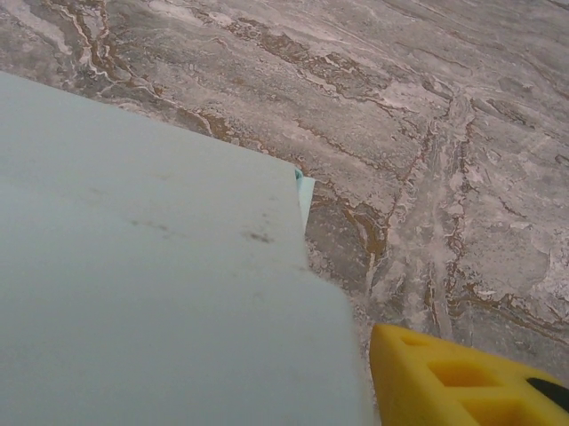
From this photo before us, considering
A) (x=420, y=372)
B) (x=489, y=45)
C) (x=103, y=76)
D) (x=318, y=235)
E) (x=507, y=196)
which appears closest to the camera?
(x=420, y=372)

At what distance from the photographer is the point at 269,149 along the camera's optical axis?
19.4 cm

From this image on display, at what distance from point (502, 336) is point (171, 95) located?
216 millimetres

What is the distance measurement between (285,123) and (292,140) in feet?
0.04

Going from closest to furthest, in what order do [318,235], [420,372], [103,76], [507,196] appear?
[420,372] < [318,235] < [103,76] < [507,196]

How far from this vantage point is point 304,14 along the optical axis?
27.1 centimetres

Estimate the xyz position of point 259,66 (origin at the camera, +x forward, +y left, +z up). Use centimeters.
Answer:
(22.8, 1.7, 9.7)

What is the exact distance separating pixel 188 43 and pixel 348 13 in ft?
0.47

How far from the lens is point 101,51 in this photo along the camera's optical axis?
20.3cm

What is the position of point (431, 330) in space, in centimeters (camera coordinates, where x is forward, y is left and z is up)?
(16.0, -6.8, -5.5)

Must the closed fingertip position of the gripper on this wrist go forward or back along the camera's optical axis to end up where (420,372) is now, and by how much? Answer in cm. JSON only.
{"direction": "back", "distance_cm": 2.7}

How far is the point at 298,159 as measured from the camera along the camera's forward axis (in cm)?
19.5

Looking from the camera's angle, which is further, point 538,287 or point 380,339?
point 538,287

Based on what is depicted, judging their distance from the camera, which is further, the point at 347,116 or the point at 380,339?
the point at 347,116

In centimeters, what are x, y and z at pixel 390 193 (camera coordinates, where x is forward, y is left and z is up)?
(19.7, -6.0, 1.2)

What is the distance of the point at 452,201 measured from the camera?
205mm

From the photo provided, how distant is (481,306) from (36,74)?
262 mm

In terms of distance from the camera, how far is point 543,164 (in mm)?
242

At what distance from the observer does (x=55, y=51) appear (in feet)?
0.64

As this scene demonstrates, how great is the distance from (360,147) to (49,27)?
19.9 centimetres

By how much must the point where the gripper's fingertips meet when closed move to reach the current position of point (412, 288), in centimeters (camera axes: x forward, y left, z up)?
(7.6, -6.1, -0.2)

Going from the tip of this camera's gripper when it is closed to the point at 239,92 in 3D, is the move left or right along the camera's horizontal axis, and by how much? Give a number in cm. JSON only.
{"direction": "left", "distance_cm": 2.9}

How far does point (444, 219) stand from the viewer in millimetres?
196

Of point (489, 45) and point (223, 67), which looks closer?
point (223, 67)

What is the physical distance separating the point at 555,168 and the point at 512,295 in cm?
12.1

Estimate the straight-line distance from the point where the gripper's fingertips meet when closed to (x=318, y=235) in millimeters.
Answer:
85

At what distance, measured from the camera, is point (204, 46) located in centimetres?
22.6
